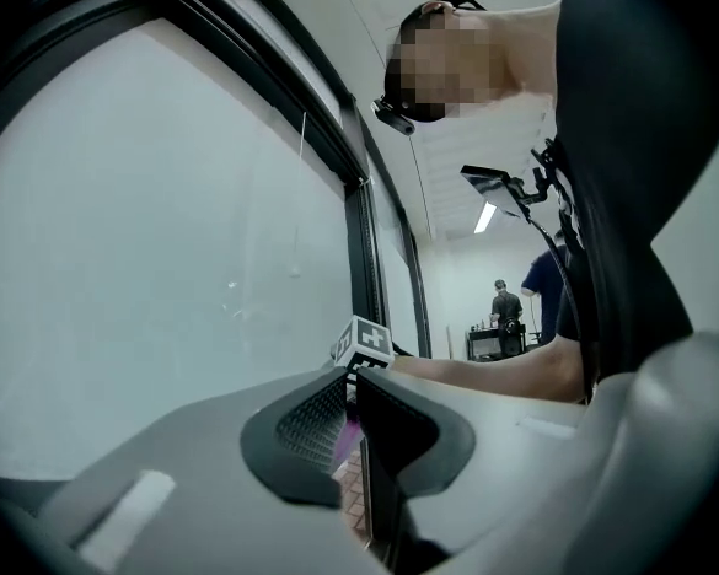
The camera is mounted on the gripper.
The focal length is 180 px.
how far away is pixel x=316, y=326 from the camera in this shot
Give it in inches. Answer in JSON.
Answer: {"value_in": 18.3}
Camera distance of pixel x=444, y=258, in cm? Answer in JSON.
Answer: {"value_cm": 347.4}
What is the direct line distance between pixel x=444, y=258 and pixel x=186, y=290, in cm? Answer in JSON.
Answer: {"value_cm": 384.0}
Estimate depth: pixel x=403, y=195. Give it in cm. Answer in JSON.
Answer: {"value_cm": 260.2}
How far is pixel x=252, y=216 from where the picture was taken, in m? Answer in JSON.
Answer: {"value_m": 0.313}
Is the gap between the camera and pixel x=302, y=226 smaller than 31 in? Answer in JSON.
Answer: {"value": true}
